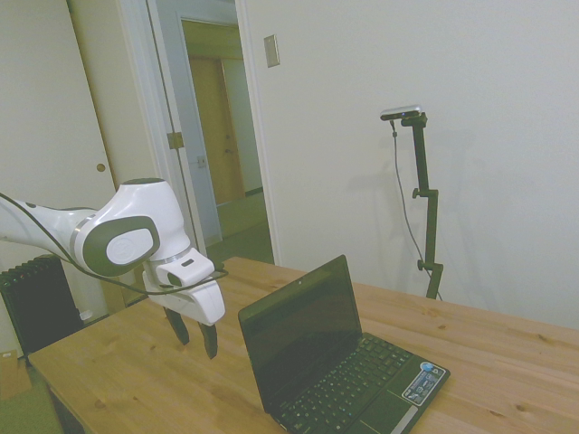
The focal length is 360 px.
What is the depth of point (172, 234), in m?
0.59
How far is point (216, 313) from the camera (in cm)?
60.1
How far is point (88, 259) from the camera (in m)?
0.50
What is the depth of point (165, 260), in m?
0.59
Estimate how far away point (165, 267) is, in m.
0.59
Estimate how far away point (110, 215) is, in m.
0.52
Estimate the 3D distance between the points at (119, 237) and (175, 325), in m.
0.27
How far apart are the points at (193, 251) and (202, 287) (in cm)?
7.5
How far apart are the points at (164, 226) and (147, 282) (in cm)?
17.7
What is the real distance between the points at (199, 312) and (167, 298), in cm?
9.4
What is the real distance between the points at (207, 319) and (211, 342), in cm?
8.6
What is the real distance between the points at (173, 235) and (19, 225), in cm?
21.3
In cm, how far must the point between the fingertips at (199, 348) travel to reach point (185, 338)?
4.2
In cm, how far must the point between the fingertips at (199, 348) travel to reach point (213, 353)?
4.9
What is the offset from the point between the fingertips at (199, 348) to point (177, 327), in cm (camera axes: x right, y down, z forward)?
-4.4, -4.0, 0.5
